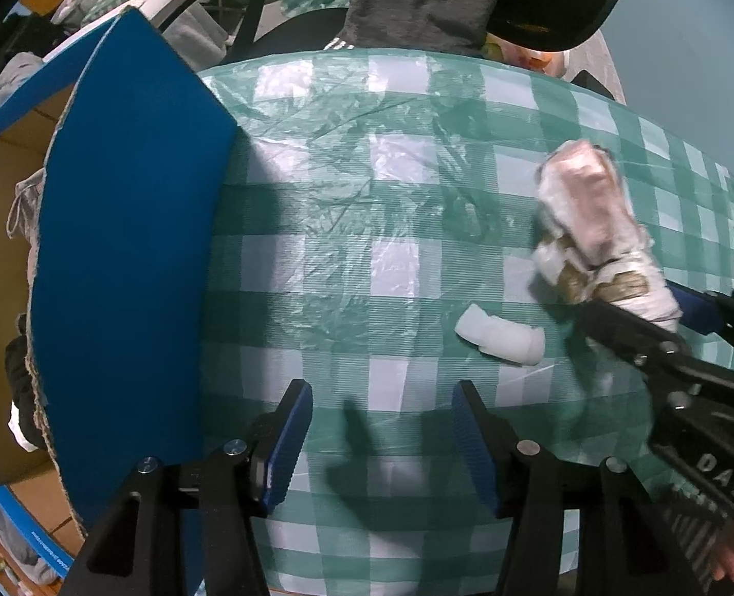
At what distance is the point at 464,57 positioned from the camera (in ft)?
0.488

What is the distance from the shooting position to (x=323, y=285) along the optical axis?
0.513 feet

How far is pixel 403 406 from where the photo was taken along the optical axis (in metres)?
0.156

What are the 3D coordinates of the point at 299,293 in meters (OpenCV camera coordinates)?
(-0.034, -0.003, 0.157)

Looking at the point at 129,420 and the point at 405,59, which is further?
the point at 405,59

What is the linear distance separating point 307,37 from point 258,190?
1.371 feet

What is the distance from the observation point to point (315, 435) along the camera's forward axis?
6.24 inches

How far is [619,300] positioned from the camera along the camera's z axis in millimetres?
99

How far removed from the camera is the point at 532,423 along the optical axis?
0.154 meters

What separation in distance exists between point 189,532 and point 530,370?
22.1 cm

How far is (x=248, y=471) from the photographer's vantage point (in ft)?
0.225

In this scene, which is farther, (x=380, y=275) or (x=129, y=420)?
(x=380, y=275)

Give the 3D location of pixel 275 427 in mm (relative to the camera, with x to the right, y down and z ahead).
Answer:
(-27, 37, 83)

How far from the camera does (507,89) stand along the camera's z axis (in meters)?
0.148

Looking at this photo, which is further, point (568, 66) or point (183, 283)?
point (568, 66)

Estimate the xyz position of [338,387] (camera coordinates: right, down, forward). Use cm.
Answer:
(-1.5, 4.6, 15.7)

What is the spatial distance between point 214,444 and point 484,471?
16.1 cm

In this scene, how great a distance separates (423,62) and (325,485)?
258 mm

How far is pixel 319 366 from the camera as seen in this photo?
6.20 inches

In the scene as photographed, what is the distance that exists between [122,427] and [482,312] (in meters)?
0.174

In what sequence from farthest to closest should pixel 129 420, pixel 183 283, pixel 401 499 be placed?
pixel 401 499
pixel 183 283
pixel 129 420

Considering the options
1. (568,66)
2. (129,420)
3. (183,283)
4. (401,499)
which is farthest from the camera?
(568,66)

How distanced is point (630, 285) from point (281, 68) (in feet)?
0.723
